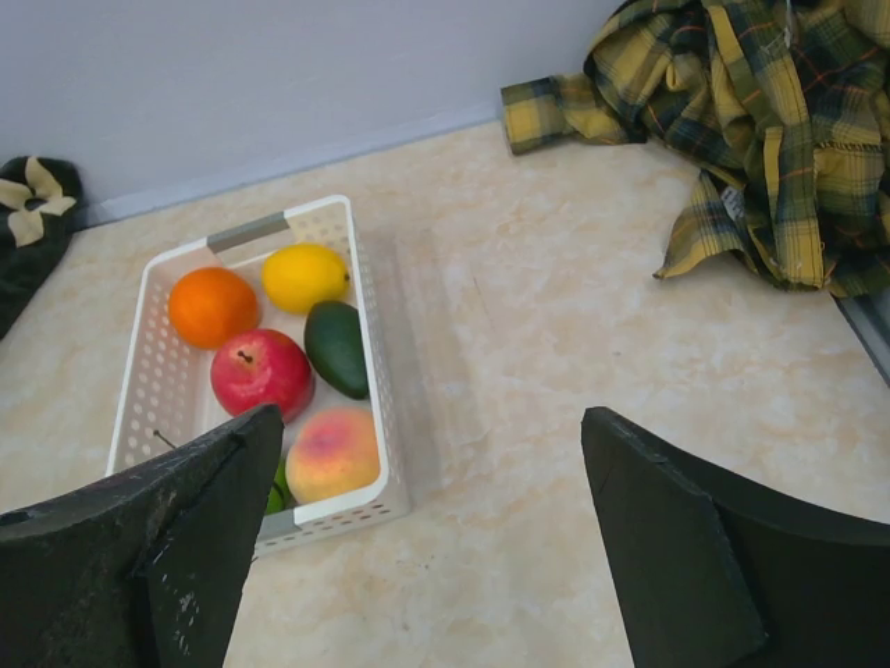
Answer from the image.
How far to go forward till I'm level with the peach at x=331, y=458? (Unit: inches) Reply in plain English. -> Counting only the direction the gripper points, the peach at x=331, y=458 is ahead of the jaw tips by 4 inches.
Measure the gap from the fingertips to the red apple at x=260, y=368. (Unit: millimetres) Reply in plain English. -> Distance from the claw tips to the red apple at x=260, y=368 is estimated at 312 millimetres.
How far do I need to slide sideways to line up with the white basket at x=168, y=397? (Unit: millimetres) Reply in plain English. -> Centering the tool tip on the white basket at x=168, y=397 calls for a sideways translation of 239 millimetres to the left.
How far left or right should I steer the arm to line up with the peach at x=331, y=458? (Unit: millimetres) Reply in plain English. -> The TCP must translate sideways to align with the peach at x=331, y=458, by 73 millimetres to the left.
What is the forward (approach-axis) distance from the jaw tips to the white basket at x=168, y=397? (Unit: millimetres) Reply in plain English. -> Looking down the gripper's axis, the fingertips are behind the white basket at x=168, y=397 by 188 millimetres.
